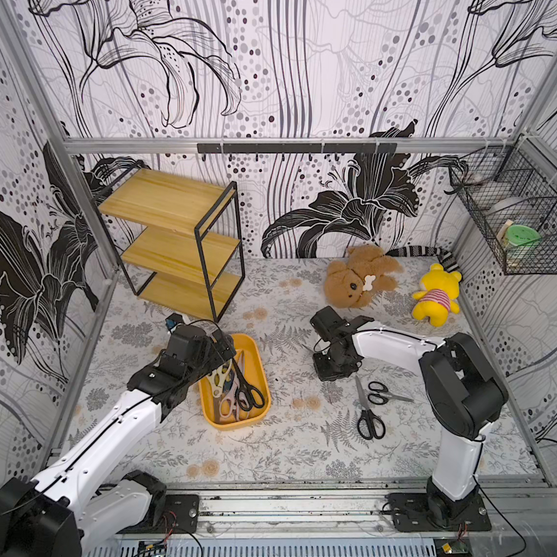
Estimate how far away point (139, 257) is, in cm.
99.3
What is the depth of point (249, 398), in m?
0.90
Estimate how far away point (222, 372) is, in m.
0.94
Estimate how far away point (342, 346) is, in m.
0.71
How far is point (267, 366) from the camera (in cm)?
98.1
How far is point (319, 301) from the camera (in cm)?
112.7
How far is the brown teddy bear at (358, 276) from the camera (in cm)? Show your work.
True size ≈ 23.1 cm
Edge pixels: (325, 295), (392, 256)
Size in the image = √((392 − 325)² + (295 − 256)²) = 78 px
Focal length ≈ 360 px
Depth = focal length × true size ÷ size in the image = 360 × 23.1 ÷ 78 = 106.6 cm
